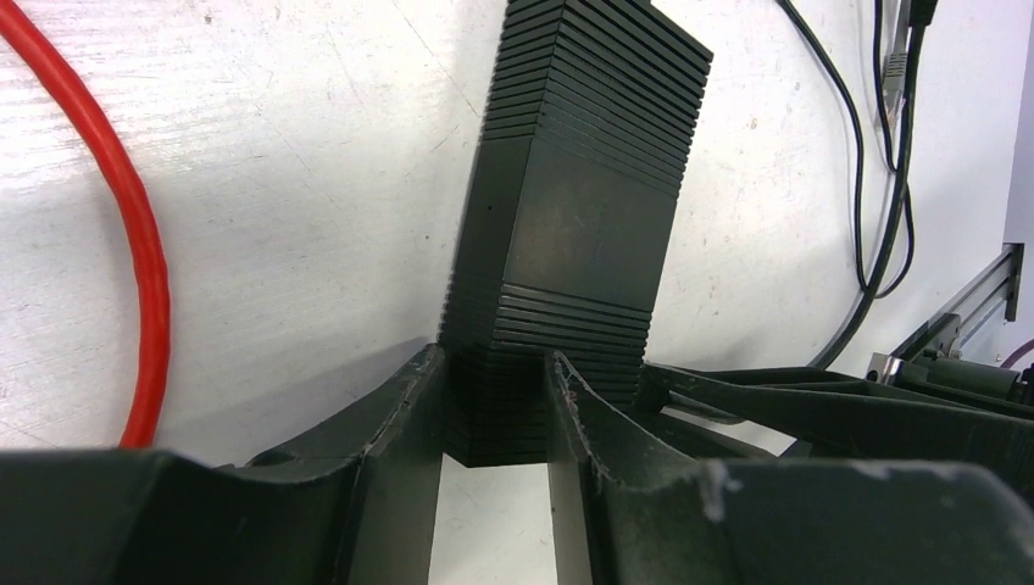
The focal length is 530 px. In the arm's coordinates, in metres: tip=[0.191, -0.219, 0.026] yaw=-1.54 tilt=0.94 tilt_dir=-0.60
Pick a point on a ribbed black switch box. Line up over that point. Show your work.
Ribbed black switch box: pixel (601, 67)
Where the gripper would land: (496, 358)
Gap right in the picture: about 0.027 m
Gap up in the picture: about 0.080 m
Picture right, in the arm's axes = (cos(yaw), sin(yaw)) = (cos(-1.54), sin(-1.54)) = (0.031, -1.000)
Picture up, in the arm's axes = (-sin(yaw), cos(yaw)) = (1.000, 0.031)
Move = gap right * picture right + gap up * picture up = 0.027 * (0.031, -1.000) + 0.080 * (1.000, 0.031) = (0.081, -0.025) m
New position = tip + move = (0.191, -0.219) + (0.081, -0.025) = (0.272, -0.244) m
Distance to move = sqrt(0.081^2 + (-0.025)^2) = 0.085 m
Lined up before the move (within 0.02 m)? 0.085 >= 0.02, so no
